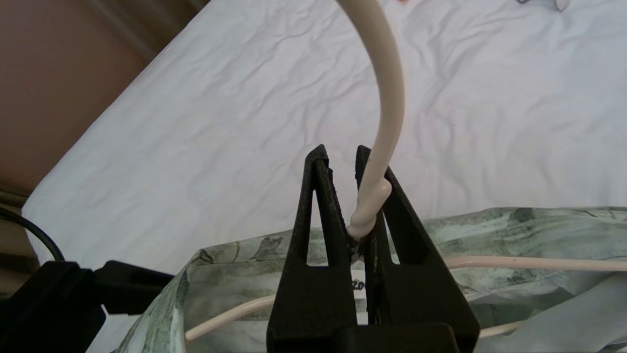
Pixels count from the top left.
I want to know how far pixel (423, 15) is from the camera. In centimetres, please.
56.6 cm

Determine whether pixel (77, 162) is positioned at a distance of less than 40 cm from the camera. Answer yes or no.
no

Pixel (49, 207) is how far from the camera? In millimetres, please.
719 mm

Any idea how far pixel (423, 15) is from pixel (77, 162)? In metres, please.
0.751 m

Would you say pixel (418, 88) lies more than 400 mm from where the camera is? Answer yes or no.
yes

